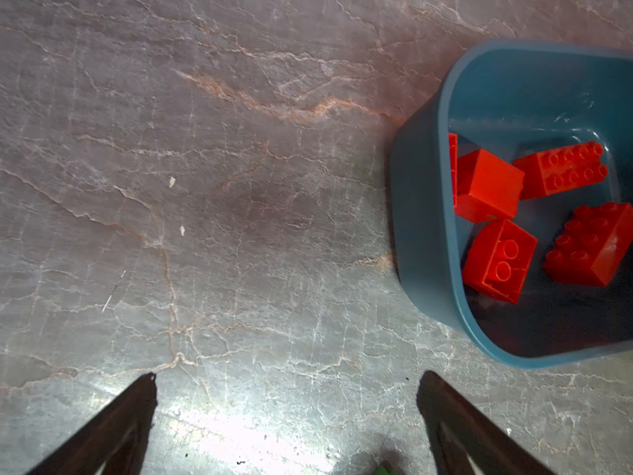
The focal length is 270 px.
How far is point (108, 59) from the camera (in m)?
0.16
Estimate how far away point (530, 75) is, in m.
0.17
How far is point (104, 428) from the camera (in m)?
0.07
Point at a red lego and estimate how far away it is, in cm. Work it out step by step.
Location: (499, 256)
Edges: (487, 294), (511, 221)
Span in pixels = sqrt((511 - 487)^2 + (294 - 221)^2) = 77 px
Actual span: about 5.1 cm
Distance = focal length * actual span / span in pixels = 270 * 5.1 / 77 = 17.9 cm
